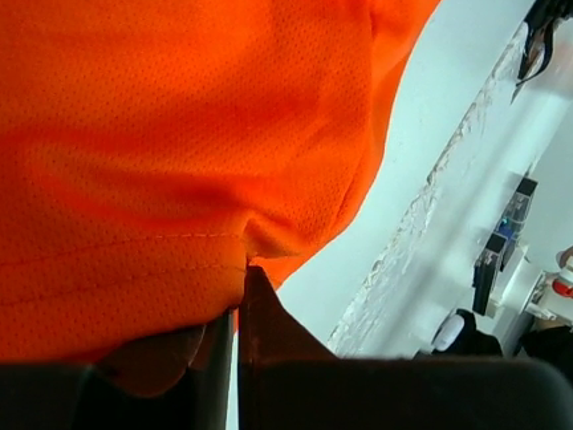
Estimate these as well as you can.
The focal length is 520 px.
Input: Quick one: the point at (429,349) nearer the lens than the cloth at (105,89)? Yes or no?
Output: No
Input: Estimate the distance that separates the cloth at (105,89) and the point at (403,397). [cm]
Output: 9.9 cm
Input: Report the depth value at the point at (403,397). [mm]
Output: 33 mm
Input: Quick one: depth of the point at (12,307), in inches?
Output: 4.1 in
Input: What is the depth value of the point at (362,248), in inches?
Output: 13.4 in
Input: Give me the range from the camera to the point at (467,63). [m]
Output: 0.359 m
